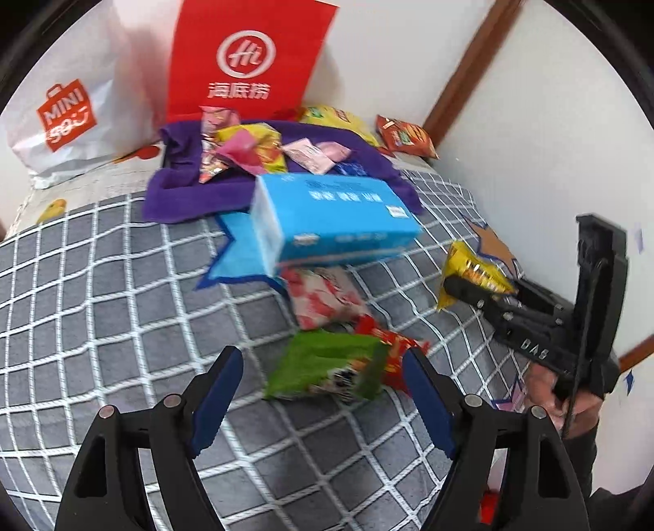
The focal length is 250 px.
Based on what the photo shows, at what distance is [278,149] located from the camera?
27.6 cm

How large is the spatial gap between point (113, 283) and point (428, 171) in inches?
25.19

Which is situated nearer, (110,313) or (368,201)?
(110,313)

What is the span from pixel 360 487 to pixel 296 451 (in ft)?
0.196

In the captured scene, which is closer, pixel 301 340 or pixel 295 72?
pixel 301 340

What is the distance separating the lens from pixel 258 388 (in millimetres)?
162

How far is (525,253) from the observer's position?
0.481 meters

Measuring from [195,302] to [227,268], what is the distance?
0.141 ft

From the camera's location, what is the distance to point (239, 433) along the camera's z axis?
13.7cm

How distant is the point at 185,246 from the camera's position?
209mm

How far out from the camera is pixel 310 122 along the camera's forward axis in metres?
0.400

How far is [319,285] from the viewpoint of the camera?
0.200m

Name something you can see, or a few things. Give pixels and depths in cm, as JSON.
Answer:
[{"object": "green snack packet", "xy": [327, 368], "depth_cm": 14.2}]

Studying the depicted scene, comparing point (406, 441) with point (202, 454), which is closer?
point (202, 454)

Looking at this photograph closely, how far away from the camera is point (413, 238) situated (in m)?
0.257

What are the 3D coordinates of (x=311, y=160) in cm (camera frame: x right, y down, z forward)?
(-1.6, -17.9, 33.5)

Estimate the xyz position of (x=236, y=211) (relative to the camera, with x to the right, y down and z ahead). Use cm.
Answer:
(-9.2, -7.8, 25.2)

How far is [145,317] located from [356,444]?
7.46 inches
